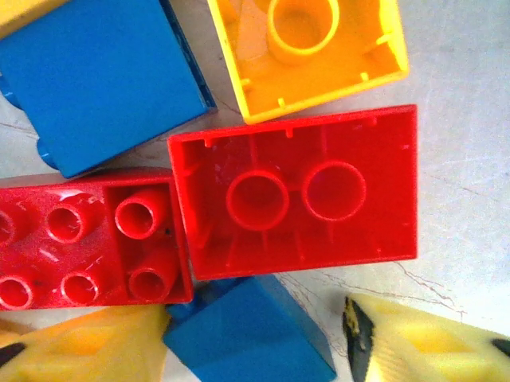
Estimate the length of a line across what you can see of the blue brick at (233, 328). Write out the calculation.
True span ≈ 4.4 cm
Endpoints: (169, 328), (319, 328)
Span in pixels = 319 - 169 = 150 px
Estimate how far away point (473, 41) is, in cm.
7.5
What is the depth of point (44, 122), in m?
0.07
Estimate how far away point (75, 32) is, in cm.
6.4
